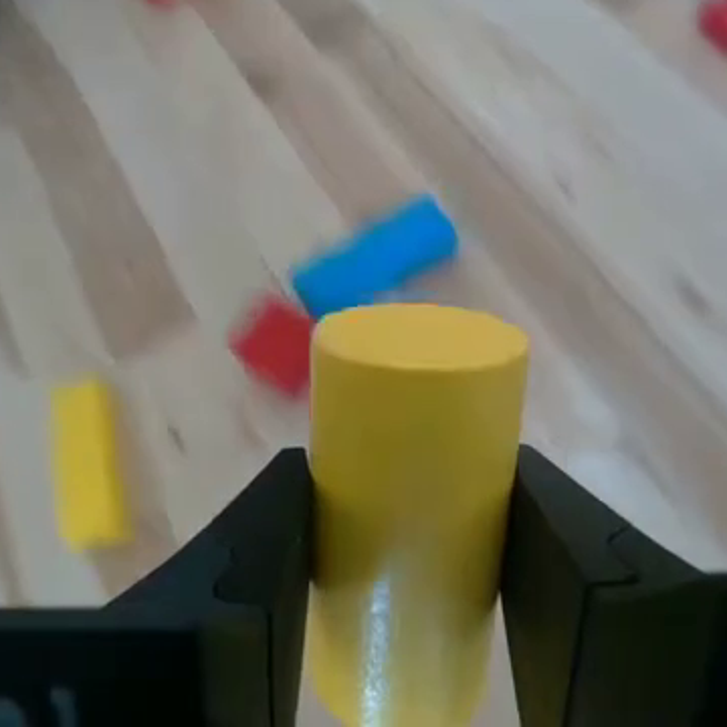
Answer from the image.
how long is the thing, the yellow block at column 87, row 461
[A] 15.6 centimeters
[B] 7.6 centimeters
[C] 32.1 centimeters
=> [B]
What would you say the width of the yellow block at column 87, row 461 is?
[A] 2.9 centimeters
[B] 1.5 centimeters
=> [A]
